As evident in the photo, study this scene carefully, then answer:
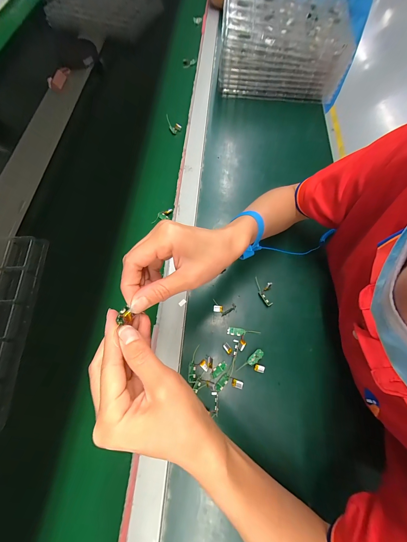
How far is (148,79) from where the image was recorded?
0.663m

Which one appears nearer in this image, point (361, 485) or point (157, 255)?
point (157, 255)

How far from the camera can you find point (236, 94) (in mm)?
550

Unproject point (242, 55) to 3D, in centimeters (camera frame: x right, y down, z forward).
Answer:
(9.0, -48.8, 47.4)

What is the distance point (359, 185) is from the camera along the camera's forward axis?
0.251 metres

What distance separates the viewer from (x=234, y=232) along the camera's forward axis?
0.239m

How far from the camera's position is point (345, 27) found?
20.01 inches

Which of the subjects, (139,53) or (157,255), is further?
(139,53)

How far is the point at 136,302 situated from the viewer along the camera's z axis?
19.9cm

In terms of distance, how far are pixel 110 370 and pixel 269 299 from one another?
277mm

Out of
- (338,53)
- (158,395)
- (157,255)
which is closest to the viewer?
(158,395)

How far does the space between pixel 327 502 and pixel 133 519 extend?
245 millimetres

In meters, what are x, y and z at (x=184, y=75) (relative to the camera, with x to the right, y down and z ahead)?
(-0.053, -0.580, 0.630)

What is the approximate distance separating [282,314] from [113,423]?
29.0 centimetres

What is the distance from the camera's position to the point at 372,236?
0.242 m

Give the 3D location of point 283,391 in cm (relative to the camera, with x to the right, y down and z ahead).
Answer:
(12.0, 17.8, 33.8)

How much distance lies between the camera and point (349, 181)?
26.0cm

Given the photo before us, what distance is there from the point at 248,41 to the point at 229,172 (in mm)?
284

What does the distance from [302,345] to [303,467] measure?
0.154m

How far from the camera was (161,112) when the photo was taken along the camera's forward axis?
27.86 inches

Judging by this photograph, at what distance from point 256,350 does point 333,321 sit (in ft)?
0.461

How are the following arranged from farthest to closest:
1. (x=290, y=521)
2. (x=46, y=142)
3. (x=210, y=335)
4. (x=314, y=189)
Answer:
1. (x=46, y=142)
2. (x=210, y=335)
3. (x=314, y=189)
4. (x=290, y=521)
